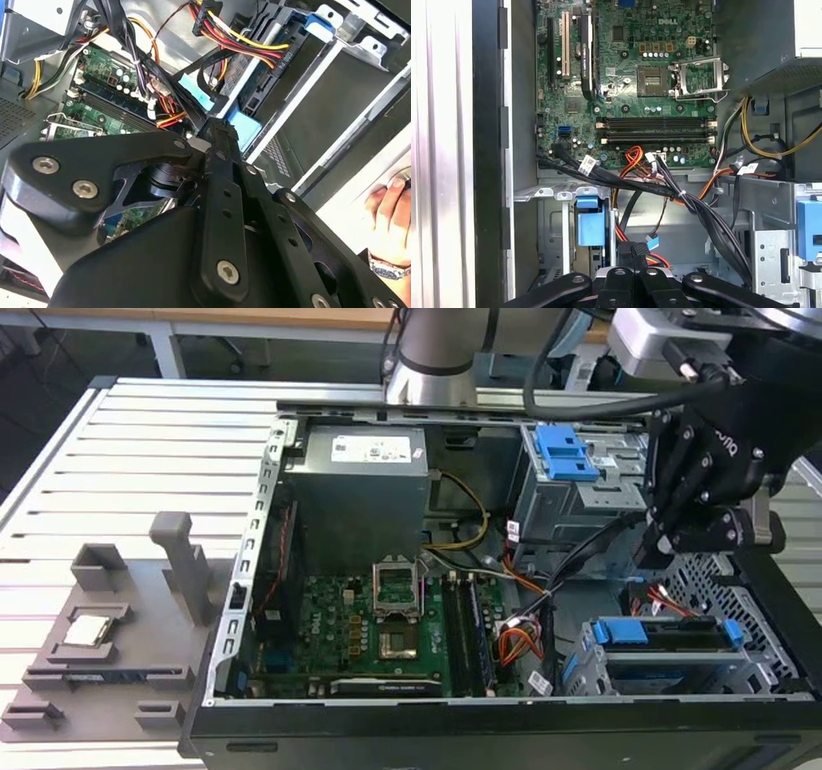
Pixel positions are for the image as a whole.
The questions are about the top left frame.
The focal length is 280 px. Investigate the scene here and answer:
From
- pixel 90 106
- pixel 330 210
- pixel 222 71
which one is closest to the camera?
pixel 222 71

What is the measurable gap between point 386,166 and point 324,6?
1.090ft

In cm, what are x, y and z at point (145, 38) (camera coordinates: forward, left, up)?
(31.5, 6.9, 13.3)

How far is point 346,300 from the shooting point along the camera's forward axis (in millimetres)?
85

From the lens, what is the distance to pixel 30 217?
6.5 centimetres

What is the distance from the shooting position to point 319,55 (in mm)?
180

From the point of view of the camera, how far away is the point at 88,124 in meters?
0.357

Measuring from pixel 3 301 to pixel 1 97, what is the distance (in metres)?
0.235

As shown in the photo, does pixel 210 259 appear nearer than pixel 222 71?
Yes

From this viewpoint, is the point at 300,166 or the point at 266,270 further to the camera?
the point at 300,166

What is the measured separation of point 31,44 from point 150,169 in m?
0.168

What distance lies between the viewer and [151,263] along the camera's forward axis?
64 millimetres

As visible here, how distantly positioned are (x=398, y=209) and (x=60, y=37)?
445mm

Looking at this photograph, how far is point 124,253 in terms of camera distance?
0.206 feet

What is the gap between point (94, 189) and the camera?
7.2cm

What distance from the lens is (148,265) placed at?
63mm

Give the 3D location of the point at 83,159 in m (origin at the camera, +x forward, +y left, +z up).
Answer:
(0.079, 0.035, -0.002)
